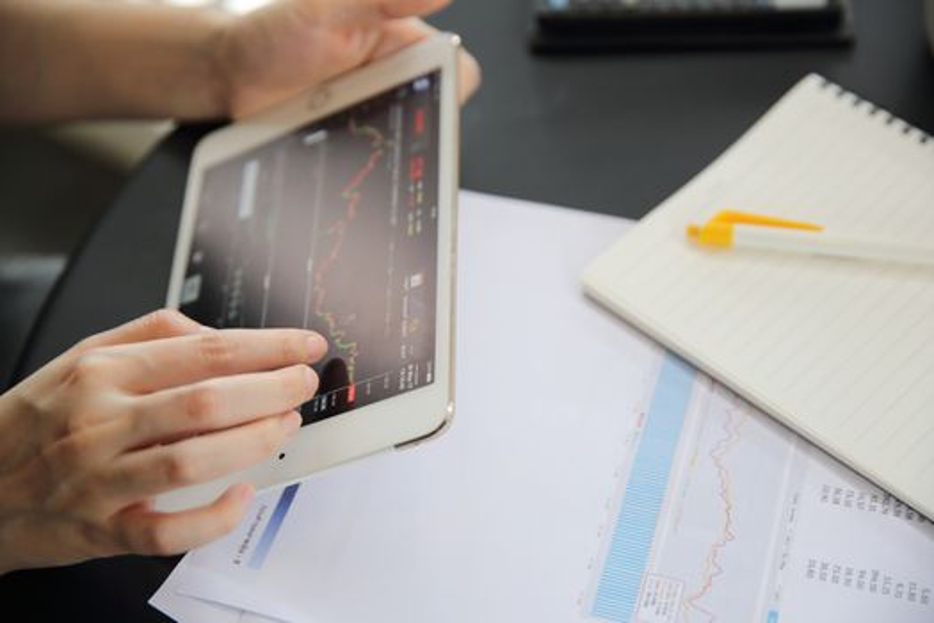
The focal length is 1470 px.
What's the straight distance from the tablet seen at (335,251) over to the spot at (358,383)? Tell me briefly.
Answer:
Estimated: 2.7 inches.
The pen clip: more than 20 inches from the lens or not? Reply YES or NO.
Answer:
YES
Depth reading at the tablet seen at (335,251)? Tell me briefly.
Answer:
Maybe 23.9 inches.
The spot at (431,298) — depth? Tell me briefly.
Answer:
Roughly 22.4 inches from the viewpoint.
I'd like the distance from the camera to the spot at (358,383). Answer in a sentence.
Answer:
It's roughly 22.2 inches from the lens.
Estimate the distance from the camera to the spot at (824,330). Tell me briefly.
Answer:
22.8 inches from the camera.
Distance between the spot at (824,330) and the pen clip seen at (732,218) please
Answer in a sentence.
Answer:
The distance is about 2.5 inches.
